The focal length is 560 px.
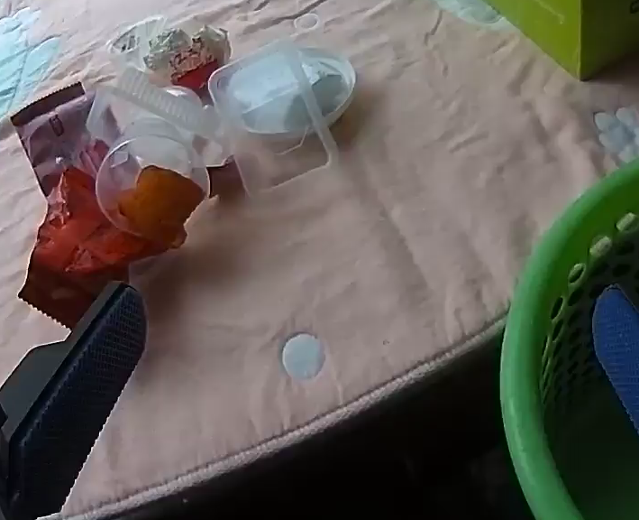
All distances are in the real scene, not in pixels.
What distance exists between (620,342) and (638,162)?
0.667 ft

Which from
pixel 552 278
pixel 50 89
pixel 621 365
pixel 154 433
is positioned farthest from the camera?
pixel 50 89

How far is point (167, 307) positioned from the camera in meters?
0.312

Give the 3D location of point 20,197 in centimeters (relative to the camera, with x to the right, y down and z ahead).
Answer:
(-23.9, -3.7, 39.7)

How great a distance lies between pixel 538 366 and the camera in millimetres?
216

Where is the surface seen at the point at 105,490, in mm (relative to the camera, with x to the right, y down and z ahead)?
(-110, 124, 256)

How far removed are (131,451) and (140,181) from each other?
149 mm

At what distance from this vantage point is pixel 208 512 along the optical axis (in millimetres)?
259

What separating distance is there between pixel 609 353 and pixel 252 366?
20.5cm

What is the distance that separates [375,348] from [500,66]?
0.227 metres

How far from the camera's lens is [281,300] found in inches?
11.83

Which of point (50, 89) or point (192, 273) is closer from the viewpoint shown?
point (192, 273)

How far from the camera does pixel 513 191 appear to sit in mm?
305

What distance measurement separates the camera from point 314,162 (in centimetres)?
35.1

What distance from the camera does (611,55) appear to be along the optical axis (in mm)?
333

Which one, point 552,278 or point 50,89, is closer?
point 552,278

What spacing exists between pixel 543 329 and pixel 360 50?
0.896 ft

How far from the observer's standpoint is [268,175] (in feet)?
1.157

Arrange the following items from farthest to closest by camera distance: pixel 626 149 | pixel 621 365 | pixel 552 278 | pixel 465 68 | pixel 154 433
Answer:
pixel 465 68 > pixel 626 149 > pixel 154 433 > pixel 552 278 > pixel 621 365

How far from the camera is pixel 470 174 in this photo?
31.9 cm

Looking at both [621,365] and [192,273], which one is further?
[192,273]

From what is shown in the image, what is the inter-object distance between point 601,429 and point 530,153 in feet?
0.709

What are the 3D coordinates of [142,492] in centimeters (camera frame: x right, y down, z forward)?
(-8.8, 12.0, 25.3)
